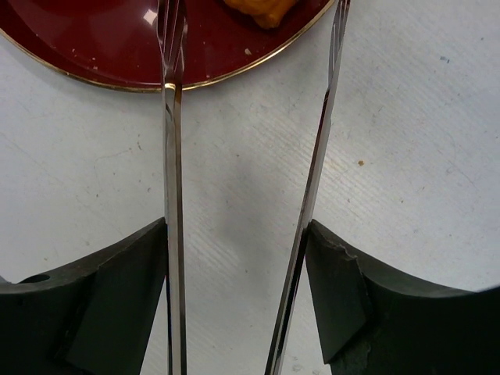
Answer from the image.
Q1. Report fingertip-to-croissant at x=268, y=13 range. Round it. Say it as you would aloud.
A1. Fourteen centimetres

